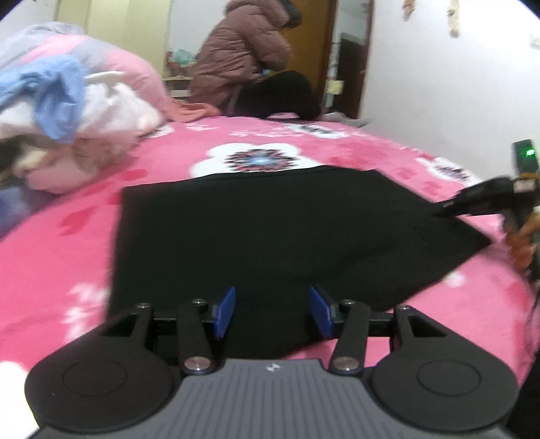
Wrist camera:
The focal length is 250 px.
Q: What's the distance from my viewpoint to the spot at 236,110? No need to be exact. Answer in a sentence.
A: From where the picture was taken, the spot at 236,110 is about 35 inches away.
Q: Measured from the camera, is the puffy brown coat near 242,57 farther than the pink flowered blanket near 67,263?
A: yes
Q: Measure the spot at 247,229 to the spot at 72,227, straight line. No need to be exact. Answer in a sentence.
A: The straight-line distance between the spot at 247,229 and the spot at 72,227 is 8 inches.
Q: Figure out the depth difference between the spot at 441,71 and the closer spot at 247,229
No need to be exact. Answer in a sentence.
A: Compared with the spot at 247,229, the spot at 441,71 is farther from the lens by 33 inches.
Q: Between the puffy brown coat near 242,57 and the spot at 441,71, what's the distance? No need to be exact. Answer in a sentence.
A: The puffy brown coat near 242,57 and the spot at 441,71 sit about 50 inches from each other.
Q: How far back is the spot at 193,132 relative to the spot at 406,228, as seen by the camera? No need to be exact. Answer in a sentence.
A: Measured from the camera, the spot at 193,132 sits behind the spot at 406,228 by 13 inches.
Q: Which of the spot at 72,227 and the spot at 162,139 is at the greater distance from the camera? Answer in a sentence.
A: Of the spot at 72,227 and the spot at 162,139, the more remote from the camera is the spot at 162,139.
